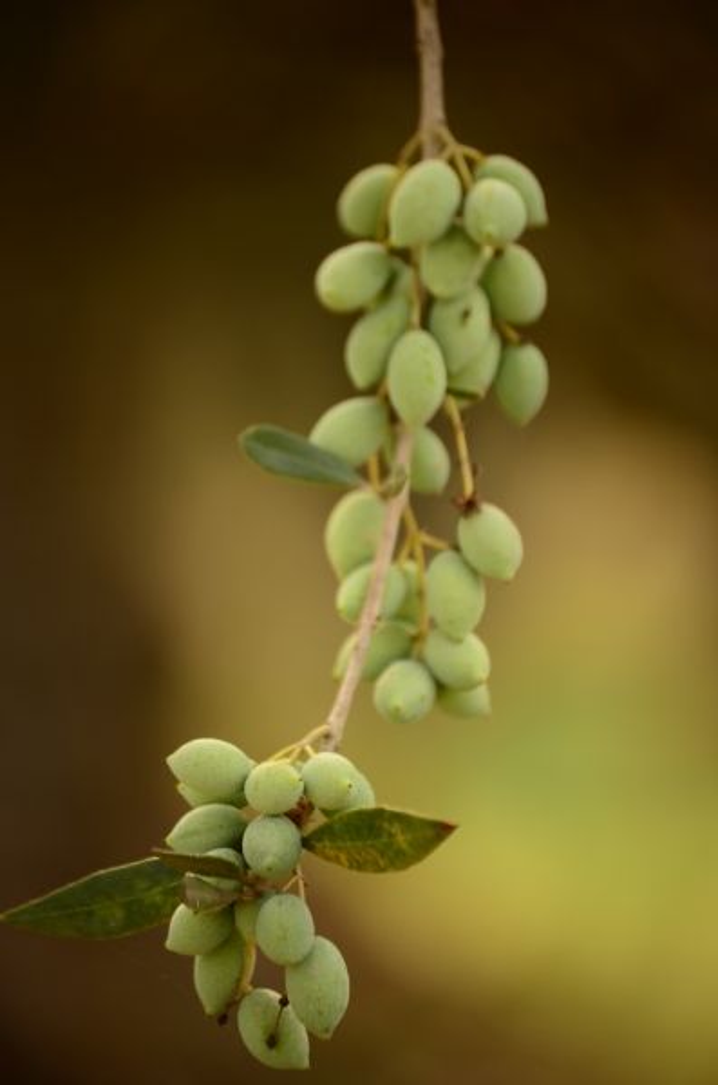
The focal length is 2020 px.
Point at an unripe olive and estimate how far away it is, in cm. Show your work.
Position in the image: (319, 988)
Edges: (319, 1037), (321, 937)
Span in pixels = √((321 - 319)² + (1037 - 937)²) = 100 px
Actual span ≈ 1.9 cm
Distance from the camera = focal length · actual span / span in pixels = 2020 · 1.9 / 100 = 38.4 cm
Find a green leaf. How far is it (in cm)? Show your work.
Position in the image: (377, 839)
Edges: (302, 841), (453, 830)
Span in pixels = √((453 - 302)² + (841 - 830)²) = 151 px
Actual span ≈ 2.8 cm
Distance from the camera = focal length · actual span / span in pixels = 2020 · 2.8 / 151 = 37.5 cm
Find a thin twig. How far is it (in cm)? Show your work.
Position in the image: (371, 604)
Edges: (331, 749), (411, 434)
Span in pixels = √((411 - 331)² + (749 - 434)²) = 325 px
Actual span ≈ 6.9 cm
Distance from the camera = focal length · actual span / span in pixels = 2020 · 6.9 / 325 = 42.9 cm
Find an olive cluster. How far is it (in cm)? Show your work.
Position in the image: (402, 380)
Edges: (413, 717), (440, 158)
Span in pixels = √((440 - 413)² + (717 - 158)²) = 560 px
Actual span ≈ 13.0 cm
Distance from the camera = focal length · actual span / span in pixels = 2020 · 13.0 / 560 = 46.9 cm
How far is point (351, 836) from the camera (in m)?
0.380
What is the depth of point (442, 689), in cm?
46.9
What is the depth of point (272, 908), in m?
0.374
